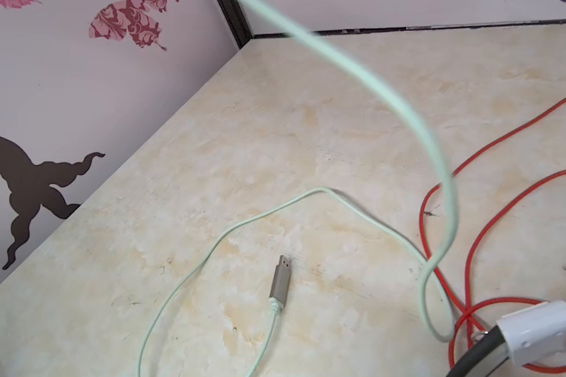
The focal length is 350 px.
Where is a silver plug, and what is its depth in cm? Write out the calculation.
Location: (283, 271)
Endpoints: (277, 301), (285, 257)
Apparent size = √((285 − 277)² + (301 − 257)²) = 45 px
Real size ≈ 4.3 cm
Distance = focal length × real size ÷ apparent size = 350 × 4.3 ÷ 45 = 33.4 cm
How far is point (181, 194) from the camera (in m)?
0.50
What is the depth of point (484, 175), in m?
0.32
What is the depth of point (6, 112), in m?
0.56
